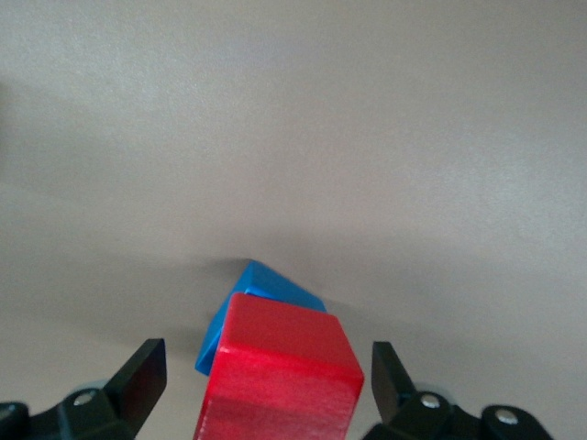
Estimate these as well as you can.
how far left right up down to get on the blue block seen at [260, 281]
Use a full sentence.
Relative to where the gripper currently aims, the blue block seen at [260, 281] lies 6mm left and 29mm up.
How far does the red block seen at [286, 376] sit from the gripper fingertips? Use a full sentence.
From the end effector fingertips to the red block seen at [286, 376] it is 48mm.
